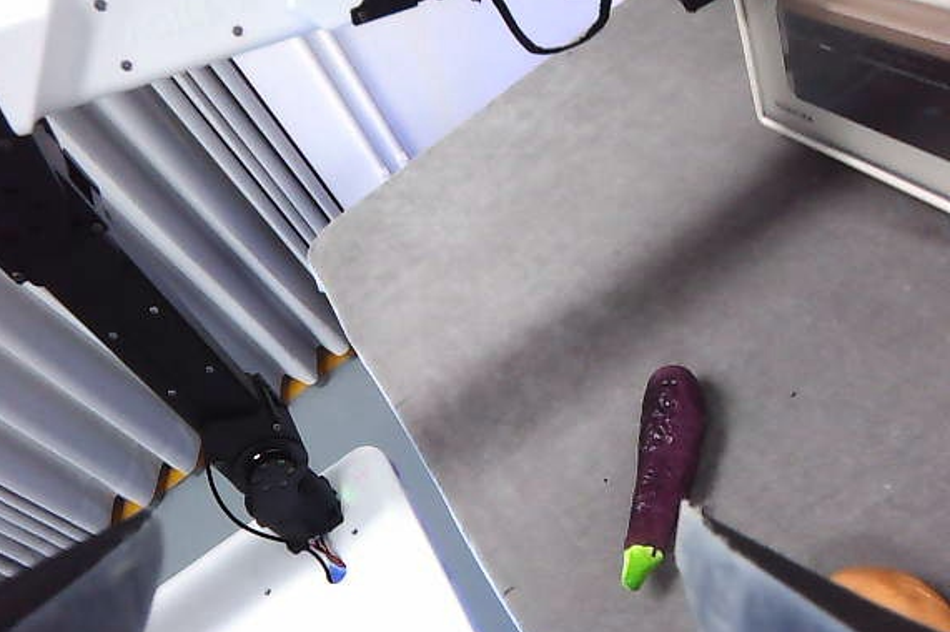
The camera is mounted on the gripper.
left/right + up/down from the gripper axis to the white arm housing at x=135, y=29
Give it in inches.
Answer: 5.5 in left / 3.9 in up
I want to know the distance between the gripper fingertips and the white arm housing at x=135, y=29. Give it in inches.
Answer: roughly 13.0 in
